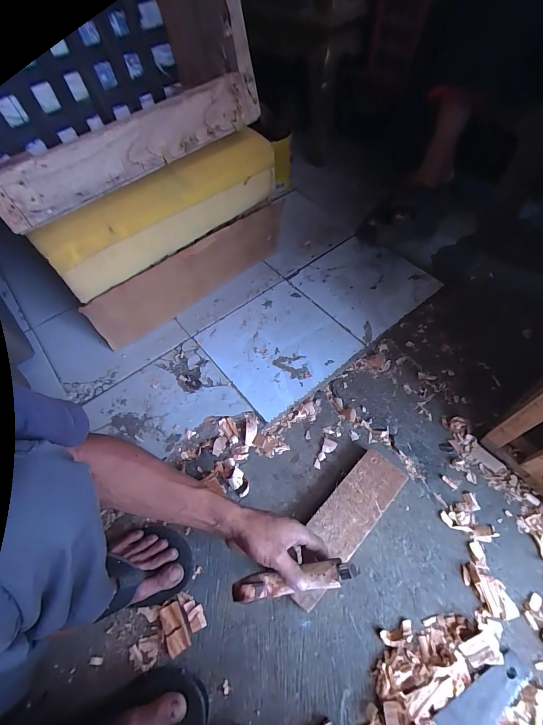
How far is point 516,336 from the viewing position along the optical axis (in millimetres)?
758

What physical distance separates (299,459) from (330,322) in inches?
13.18

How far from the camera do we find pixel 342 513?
1.863 feet

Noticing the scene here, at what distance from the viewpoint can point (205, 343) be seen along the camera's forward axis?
785 millimetres

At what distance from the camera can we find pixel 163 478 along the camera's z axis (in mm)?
426

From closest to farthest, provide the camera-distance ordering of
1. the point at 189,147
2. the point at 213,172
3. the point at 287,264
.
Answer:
the point at 189,147
the point at 213,172
the point at 287,264

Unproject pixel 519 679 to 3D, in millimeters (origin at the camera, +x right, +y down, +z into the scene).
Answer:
(338, 432, 456)

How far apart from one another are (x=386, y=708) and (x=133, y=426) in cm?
59.4

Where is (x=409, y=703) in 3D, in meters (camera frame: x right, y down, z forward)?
(0.183, 0.453, 0.445)

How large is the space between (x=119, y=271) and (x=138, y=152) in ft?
0.685

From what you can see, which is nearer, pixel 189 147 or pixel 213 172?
pixel 189 147

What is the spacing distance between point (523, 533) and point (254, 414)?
50.5 centimetres

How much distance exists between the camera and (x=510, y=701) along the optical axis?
44.5cm

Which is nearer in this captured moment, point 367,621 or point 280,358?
point 367,621

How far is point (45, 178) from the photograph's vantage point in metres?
0.494

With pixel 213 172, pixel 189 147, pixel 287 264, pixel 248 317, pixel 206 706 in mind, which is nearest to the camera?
pixel 206 706

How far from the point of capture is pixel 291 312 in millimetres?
826

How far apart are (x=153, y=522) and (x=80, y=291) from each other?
0.438m

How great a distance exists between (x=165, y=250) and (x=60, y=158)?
223 mm

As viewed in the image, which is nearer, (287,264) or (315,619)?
(315,619)

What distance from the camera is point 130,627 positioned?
20.49 inches

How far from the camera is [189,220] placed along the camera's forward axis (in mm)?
681

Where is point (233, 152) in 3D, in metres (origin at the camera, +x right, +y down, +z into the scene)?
(-0.074, -0.411, 0.655)
